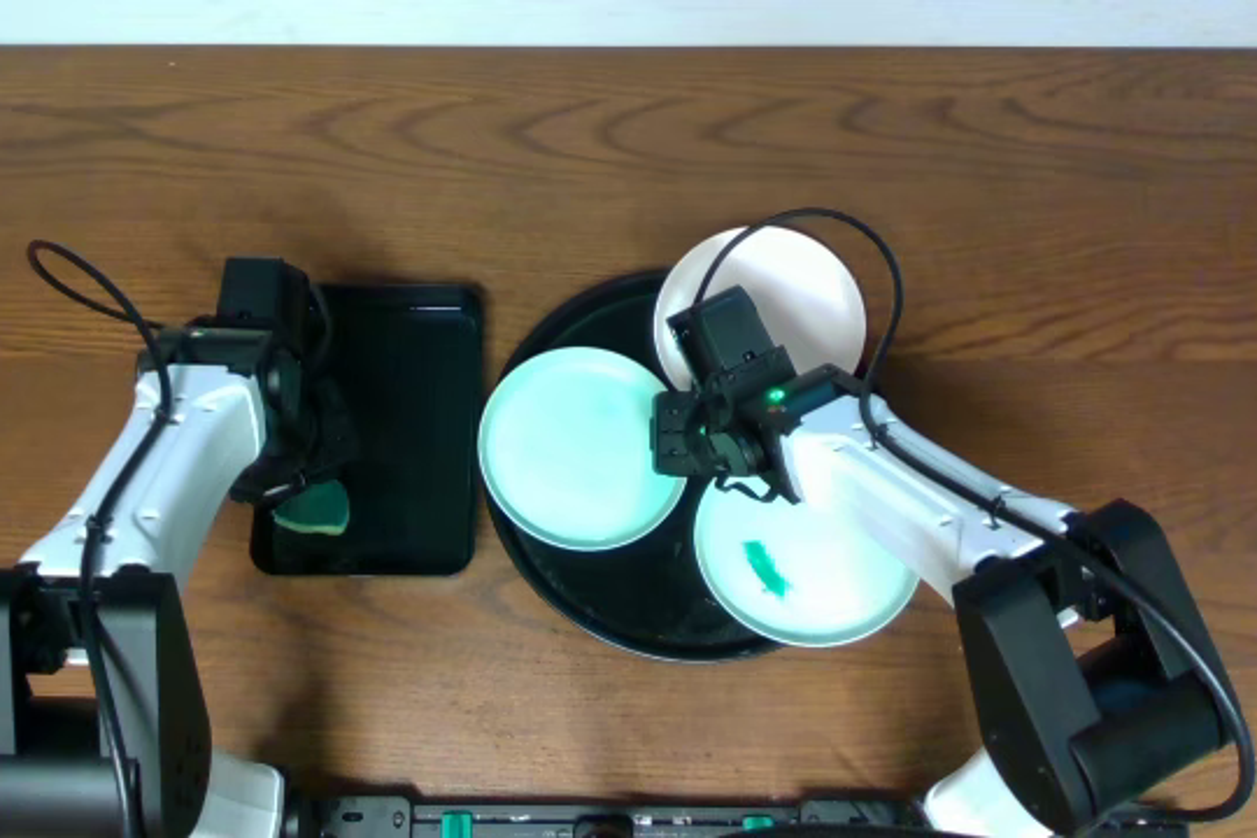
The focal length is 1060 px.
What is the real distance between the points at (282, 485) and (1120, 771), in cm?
56.2
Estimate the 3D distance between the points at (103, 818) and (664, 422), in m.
0.50
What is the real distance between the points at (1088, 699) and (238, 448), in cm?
43.6
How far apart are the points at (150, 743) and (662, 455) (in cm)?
47.5
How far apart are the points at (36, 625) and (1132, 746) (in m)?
0.48
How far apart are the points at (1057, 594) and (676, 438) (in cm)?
36.4
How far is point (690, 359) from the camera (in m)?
0.74
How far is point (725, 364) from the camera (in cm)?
70.6
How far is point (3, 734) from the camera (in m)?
0.44
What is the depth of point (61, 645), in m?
0.47
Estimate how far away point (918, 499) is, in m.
0.54
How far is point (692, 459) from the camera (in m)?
0.83
